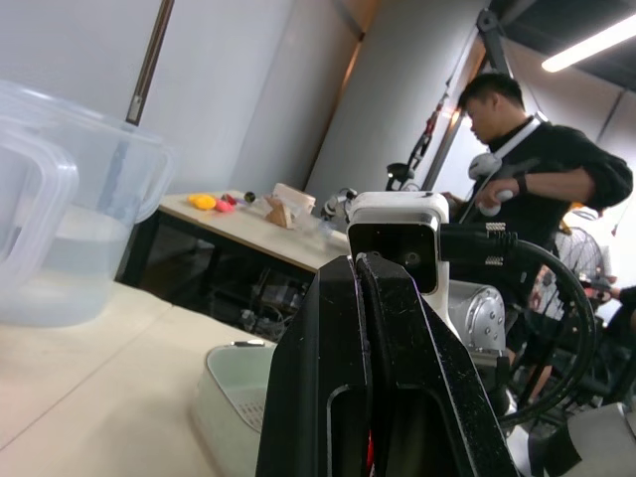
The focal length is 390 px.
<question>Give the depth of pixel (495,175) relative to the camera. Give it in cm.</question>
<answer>114.6 cm</answer>
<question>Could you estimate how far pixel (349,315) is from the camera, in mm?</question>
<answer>67 mm</answer>
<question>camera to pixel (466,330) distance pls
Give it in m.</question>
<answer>0.273 m</answer>
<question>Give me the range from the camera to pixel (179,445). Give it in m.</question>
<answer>0.379 m</answer>
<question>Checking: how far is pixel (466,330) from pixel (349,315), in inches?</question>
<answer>9.2 in</answer>
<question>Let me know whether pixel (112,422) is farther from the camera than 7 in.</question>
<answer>Yes</answer>
